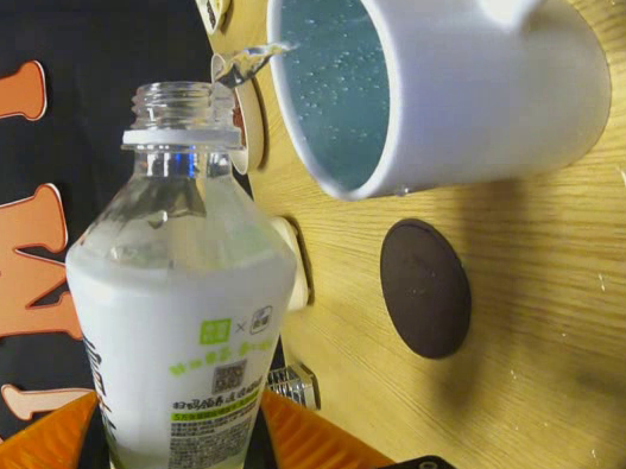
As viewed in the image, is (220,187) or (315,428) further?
(315,428)

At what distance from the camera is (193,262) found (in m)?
0.077

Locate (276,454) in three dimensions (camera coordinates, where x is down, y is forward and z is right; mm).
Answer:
(73, 98, -5)

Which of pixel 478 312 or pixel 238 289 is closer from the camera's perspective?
pixel 238 289

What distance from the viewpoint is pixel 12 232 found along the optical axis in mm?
576

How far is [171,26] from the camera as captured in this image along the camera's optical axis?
2.170 ft

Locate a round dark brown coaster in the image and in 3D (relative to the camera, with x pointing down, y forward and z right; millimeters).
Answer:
[425,287], at (38, 245, 75)

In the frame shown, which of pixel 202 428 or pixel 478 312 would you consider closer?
pixel 202 428

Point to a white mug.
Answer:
(441, 81)

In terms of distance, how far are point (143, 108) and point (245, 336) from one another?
0.226ft

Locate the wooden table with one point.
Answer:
(595,318)

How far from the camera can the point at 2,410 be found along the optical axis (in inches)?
23.39

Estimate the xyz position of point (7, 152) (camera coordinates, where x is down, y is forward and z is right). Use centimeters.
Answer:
(-19.0, 57.0, -57.9)

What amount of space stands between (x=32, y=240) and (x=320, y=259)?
552mm

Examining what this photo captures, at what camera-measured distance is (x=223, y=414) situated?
0.094m

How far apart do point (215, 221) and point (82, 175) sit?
2.222 feet

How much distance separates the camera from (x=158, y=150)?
3.34 inches

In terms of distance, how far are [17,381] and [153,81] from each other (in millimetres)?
796

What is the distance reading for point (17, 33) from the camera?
0.556m

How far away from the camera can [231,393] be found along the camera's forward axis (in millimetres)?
92

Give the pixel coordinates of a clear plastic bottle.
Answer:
(179, 306)
